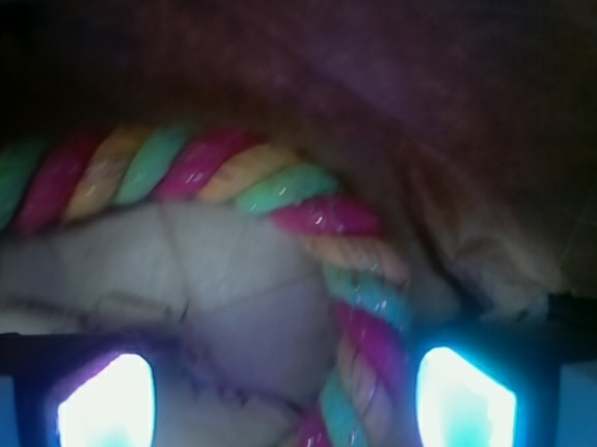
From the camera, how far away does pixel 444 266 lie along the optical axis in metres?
0.089

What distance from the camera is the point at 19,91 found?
3.26 inches

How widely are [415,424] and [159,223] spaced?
0.083 metres

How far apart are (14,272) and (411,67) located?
0.396ft

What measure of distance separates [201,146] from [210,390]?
59 mm

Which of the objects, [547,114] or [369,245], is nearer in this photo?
[369,245]

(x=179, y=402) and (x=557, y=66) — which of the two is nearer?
(x=179, y=402)

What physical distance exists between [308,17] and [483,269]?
83 millimetres

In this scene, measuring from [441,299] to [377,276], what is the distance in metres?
0.024

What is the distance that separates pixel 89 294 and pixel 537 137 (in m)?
0.132

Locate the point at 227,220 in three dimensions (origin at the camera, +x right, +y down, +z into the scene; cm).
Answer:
(-1.8, -0.1, 8.9)

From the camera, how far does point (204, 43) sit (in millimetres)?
92

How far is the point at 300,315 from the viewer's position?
87 millimetres

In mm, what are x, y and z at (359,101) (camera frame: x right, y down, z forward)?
(17, -33, 95)

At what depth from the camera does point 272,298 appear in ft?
0.286

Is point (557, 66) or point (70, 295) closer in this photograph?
point (70, 295)

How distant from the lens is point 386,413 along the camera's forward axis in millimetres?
73

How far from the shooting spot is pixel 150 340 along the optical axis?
8.2 centimetres

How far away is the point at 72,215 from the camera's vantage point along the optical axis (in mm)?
71

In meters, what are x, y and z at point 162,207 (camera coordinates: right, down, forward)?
(-0.035, -0.004, 0.087)

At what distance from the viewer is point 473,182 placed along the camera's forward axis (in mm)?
95
